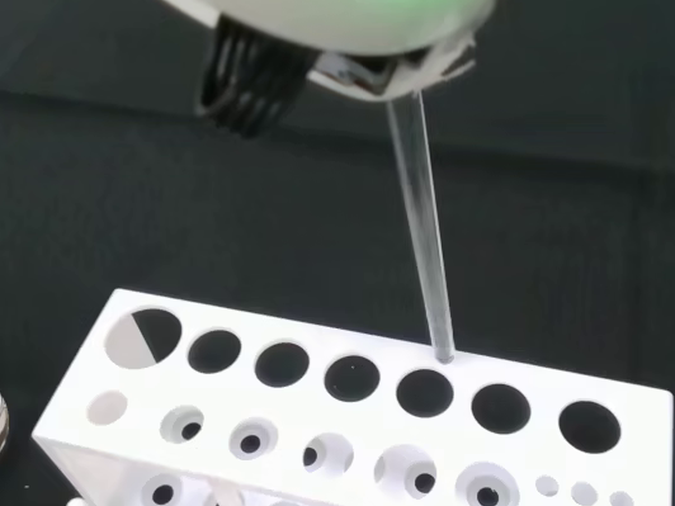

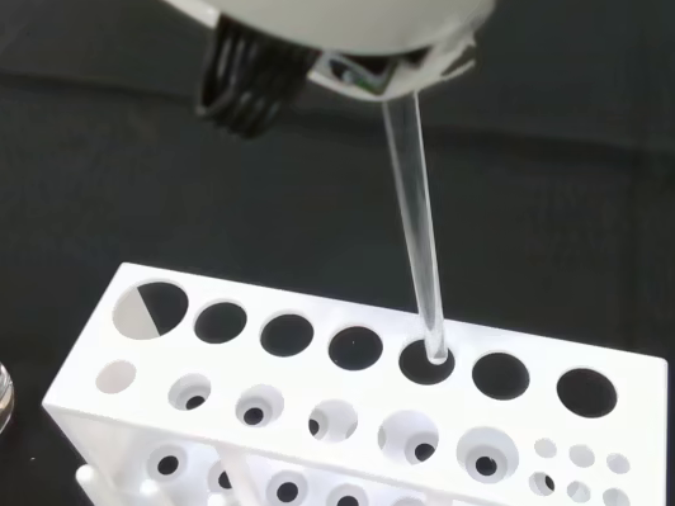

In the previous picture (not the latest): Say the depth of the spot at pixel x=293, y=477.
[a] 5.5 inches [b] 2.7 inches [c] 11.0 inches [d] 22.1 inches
c
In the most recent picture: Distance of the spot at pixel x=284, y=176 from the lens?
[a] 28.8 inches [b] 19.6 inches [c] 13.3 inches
b
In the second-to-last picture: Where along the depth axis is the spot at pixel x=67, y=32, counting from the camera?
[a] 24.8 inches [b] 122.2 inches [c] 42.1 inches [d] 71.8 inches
a
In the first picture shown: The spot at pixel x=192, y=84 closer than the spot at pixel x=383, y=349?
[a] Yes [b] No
b
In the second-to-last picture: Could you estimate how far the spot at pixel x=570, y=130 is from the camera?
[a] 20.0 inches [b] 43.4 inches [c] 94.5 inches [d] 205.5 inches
a
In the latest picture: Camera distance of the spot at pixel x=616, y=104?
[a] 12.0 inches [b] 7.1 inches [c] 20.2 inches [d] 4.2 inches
c
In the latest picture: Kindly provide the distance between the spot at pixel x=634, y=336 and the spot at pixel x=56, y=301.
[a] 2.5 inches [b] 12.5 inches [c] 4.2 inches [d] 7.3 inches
b
